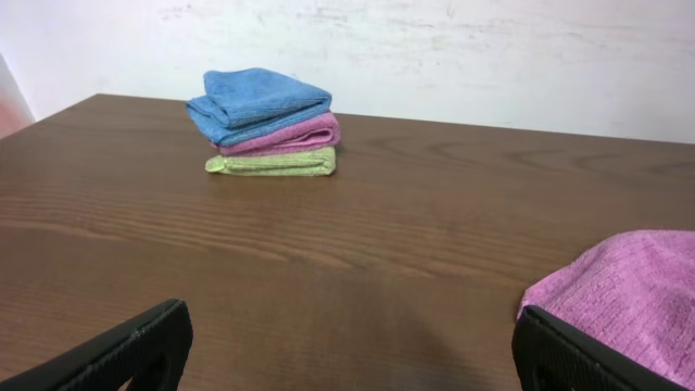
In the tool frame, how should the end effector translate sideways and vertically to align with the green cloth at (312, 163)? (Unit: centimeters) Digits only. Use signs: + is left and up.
4.7, -8.2
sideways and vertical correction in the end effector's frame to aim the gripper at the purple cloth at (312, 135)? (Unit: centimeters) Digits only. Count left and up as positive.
4.9, -5.7
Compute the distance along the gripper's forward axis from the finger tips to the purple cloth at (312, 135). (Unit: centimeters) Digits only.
36.8
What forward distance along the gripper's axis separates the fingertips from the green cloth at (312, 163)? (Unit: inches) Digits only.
13.2
